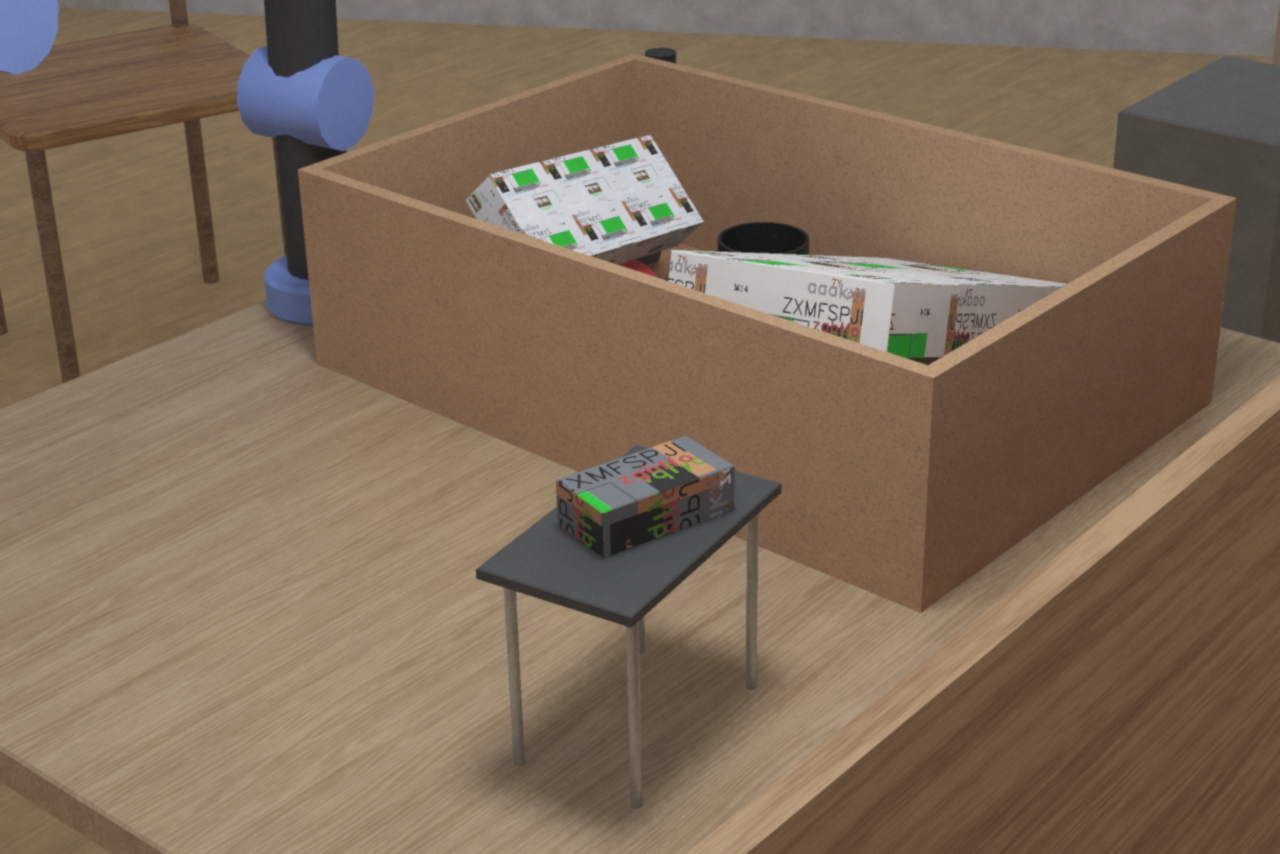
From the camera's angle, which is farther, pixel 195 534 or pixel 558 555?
pixel 195 534

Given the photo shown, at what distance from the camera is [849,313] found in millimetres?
1405

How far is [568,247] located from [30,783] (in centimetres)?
58.6

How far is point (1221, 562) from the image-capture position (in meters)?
1.22

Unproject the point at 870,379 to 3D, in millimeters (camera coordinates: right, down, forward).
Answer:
(145, -30, 1279)

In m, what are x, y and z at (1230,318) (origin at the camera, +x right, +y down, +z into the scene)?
(0.927, -0.170, 3.182)

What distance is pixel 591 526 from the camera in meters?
1.12

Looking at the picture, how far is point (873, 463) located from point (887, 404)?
4.6cm

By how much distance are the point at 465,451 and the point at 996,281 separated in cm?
42.4

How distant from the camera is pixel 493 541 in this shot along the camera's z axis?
4.639 ft

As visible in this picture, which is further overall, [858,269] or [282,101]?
[282,101]

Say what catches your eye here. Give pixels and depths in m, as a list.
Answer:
- box [593,201]: 1.598 m

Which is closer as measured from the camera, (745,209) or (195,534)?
(195,534)

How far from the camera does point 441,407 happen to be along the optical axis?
1.59 meters

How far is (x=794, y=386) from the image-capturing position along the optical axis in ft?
4.35

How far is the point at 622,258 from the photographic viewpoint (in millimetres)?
1627

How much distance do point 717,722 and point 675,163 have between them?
2.527 feet

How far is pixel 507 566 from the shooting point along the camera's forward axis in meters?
1.11
